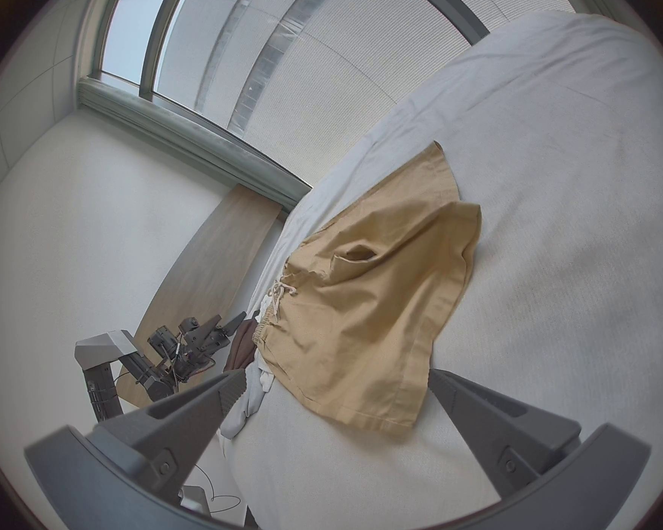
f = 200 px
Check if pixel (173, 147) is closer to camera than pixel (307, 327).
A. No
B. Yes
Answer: A
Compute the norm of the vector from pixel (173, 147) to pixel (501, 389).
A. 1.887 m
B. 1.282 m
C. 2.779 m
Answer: A
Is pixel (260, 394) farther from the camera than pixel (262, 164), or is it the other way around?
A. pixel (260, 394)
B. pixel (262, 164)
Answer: B
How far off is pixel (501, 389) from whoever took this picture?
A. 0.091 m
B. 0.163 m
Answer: A
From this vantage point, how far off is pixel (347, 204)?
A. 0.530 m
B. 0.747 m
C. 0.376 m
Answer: A
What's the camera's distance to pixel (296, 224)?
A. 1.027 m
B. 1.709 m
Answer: A
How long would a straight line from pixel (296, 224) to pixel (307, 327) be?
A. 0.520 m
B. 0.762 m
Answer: B
